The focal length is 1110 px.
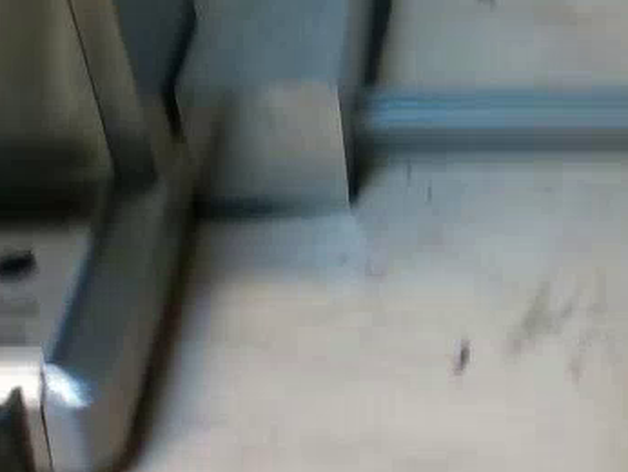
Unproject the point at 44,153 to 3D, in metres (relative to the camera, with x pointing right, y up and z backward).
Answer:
(-0.123, 0.038, -0.508)

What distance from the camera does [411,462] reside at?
1.464 ft

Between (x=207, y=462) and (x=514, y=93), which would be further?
(x=514, y=93)

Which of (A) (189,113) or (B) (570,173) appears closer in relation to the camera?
(A) (189,113)

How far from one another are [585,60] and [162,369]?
0.30 meters

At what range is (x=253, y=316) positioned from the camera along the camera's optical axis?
51.2cm

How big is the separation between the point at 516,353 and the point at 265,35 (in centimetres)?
19.5

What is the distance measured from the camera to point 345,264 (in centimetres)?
53.1

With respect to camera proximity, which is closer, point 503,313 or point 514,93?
point 503,313

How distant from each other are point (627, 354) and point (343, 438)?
0.13 metres

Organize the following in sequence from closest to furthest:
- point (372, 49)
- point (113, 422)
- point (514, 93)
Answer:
point (113, 422), point (514, 93), point (372, 49)

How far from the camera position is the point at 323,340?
49.8 cm

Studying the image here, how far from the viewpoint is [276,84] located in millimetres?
510

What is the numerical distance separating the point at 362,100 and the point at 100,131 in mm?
153

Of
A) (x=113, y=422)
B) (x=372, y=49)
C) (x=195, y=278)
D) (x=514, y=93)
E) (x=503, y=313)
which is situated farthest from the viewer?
(x=372, y=49)

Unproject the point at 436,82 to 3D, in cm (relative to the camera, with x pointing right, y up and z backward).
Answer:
(7.0, 8.8, -62.9)

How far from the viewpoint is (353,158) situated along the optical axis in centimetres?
56.5

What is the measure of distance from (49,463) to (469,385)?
0.17 metres

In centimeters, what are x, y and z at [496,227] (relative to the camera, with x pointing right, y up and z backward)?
(8.9, 0.4, -53.9)

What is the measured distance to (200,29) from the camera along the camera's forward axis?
549 millimetres

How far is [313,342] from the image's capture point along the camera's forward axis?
497 mm

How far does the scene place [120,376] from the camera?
0.44 m

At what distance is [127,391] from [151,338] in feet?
0.12
